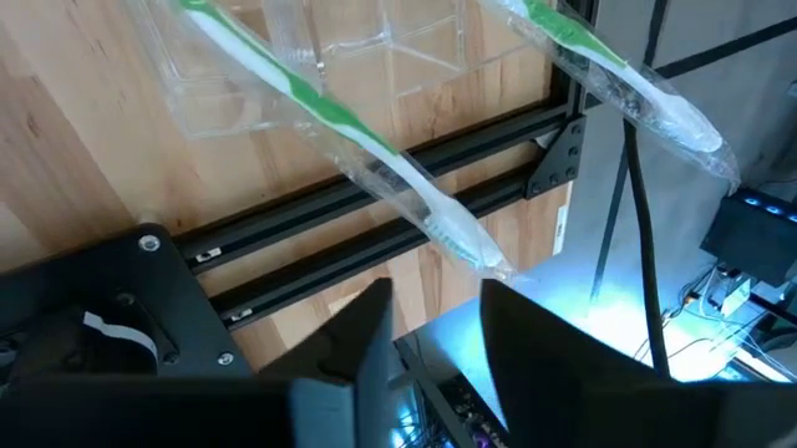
Centering the claw on the toothbrush at 297,88 means moving it 0.052 metres to the left and 0.050 metres up.
The toothbrush at 297,88 appears at a camera distance of 0.164 metres.
